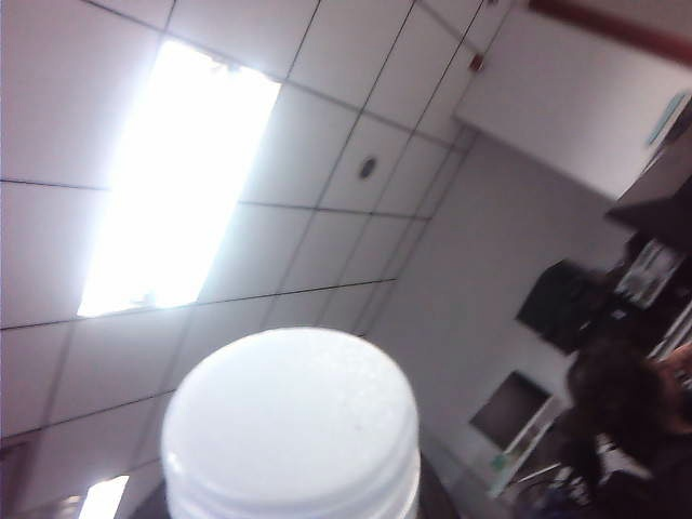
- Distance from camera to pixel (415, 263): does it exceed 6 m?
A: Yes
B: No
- B
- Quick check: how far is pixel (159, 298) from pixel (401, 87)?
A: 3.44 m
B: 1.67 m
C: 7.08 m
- B
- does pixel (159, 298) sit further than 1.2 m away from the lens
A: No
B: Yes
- B
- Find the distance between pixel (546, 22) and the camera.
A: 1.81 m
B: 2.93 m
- B
